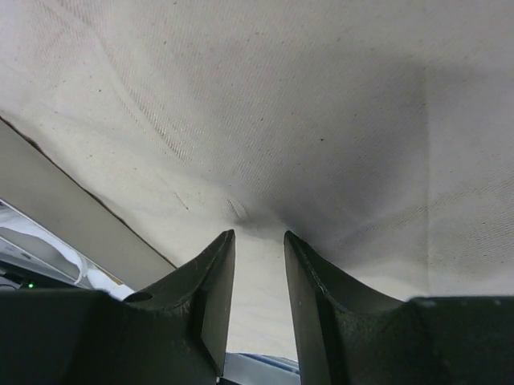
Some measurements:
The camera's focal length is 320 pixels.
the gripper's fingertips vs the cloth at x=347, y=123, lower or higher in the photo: lower
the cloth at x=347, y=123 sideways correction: right: 2.4 cm
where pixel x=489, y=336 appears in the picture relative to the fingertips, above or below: below
